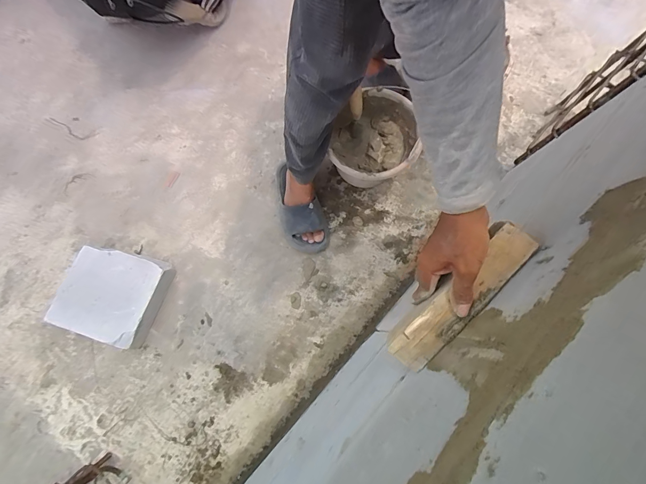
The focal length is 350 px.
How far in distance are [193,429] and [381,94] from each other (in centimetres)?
93.8

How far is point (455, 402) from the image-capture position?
296 millimetres

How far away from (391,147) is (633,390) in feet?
2.673

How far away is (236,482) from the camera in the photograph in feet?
2.602

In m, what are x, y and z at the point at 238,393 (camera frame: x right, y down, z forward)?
(-0.205, 0.368, 0.840)

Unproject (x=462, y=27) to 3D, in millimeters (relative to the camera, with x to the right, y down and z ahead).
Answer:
(113, -174, 279)

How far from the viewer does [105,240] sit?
92.3 cm

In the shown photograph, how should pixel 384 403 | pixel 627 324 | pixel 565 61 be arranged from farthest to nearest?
pixel 565 61, pixel 384 403, pixel 627 324

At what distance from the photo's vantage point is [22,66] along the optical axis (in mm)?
1018

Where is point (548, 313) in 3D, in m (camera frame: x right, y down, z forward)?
(0.184, 0.058, 0.282)

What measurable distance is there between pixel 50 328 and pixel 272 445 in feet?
2.087

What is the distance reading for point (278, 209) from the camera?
951mm

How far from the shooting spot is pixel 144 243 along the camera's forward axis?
3.008ft

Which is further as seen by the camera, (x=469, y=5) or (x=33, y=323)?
(x=33, y=323)

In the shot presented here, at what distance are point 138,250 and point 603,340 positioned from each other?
3.162ft

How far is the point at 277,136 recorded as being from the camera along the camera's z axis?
989 millimetres

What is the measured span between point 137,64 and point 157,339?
79.0 centimetres

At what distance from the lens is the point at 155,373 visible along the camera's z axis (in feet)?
2.783

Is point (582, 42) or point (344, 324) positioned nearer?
point (344, 324)

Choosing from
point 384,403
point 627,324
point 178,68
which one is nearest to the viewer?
point 627,324

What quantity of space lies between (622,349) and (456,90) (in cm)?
22.7

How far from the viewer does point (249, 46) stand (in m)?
1.082

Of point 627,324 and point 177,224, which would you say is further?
point 177,224
